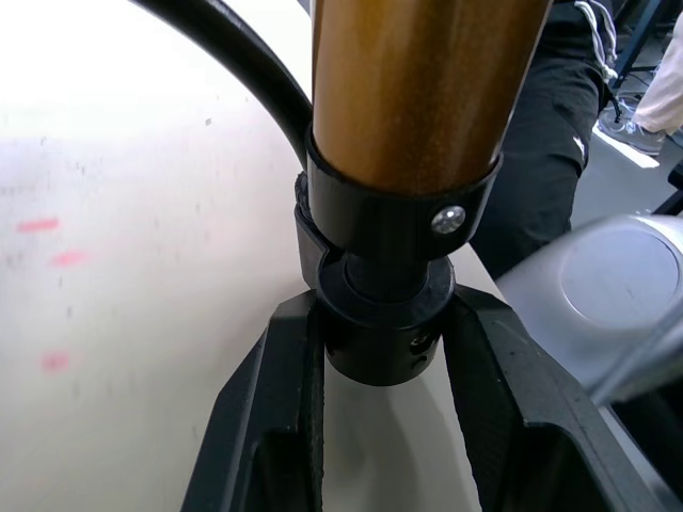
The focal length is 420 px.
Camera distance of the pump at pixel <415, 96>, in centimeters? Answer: 5.3 cm
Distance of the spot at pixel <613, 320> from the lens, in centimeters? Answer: 21.8 cm
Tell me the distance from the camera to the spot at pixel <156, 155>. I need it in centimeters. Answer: 15.5 cm
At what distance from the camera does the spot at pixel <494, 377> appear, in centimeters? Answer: 6.5 cm
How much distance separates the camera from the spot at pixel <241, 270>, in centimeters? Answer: 11.9 cm
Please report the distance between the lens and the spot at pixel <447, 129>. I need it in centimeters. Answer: 5.5 cm
